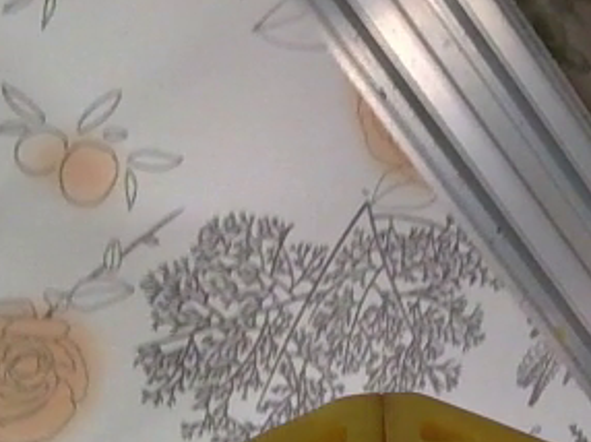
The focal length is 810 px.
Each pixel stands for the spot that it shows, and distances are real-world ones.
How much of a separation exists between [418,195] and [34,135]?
0.082 meters

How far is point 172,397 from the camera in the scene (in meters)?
0.174

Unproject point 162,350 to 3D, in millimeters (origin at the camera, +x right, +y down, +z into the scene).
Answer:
(-27, 26, 172)

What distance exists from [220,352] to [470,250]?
0.200 ft

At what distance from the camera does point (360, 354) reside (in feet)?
0.600

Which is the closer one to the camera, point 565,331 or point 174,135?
point 174,135

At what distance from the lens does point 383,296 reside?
18.3 centimetres

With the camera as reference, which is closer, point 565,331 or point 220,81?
point 220,81

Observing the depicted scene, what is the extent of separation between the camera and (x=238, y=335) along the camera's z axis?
0.577 ft

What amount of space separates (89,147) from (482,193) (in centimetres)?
8.8

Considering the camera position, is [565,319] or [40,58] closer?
[40,58]

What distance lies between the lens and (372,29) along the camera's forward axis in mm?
177

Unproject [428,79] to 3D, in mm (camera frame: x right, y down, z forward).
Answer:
(30, -32, 180)

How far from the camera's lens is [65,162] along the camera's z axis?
6.46 inches

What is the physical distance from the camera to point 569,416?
7.78 inches

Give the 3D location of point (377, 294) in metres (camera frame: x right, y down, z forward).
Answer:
(0.018, 0.016, 0.183)

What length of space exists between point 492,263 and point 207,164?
0.232 feet

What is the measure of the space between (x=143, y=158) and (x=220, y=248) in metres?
0.025

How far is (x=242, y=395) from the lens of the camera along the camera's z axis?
177 millimetres

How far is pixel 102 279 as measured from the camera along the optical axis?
0.168 meters
